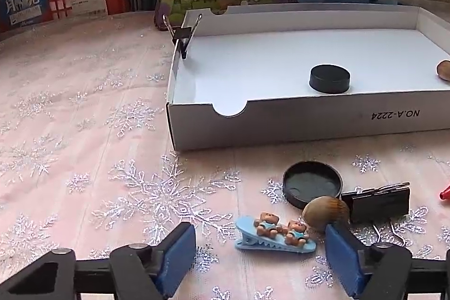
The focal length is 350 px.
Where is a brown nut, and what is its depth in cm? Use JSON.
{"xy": [325, 211], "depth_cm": 16.8}
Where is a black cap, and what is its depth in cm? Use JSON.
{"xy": [329, 79], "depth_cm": 27.9}
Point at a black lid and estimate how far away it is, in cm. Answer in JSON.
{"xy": [312, 178], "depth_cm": 20.1}
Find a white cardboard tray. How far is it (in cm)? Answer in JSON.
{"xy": [360, 123], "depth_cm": 22.7}
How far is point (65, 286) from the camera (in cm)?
7.4
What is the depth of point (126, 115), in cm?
26.0
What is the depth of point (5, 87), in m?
0.316
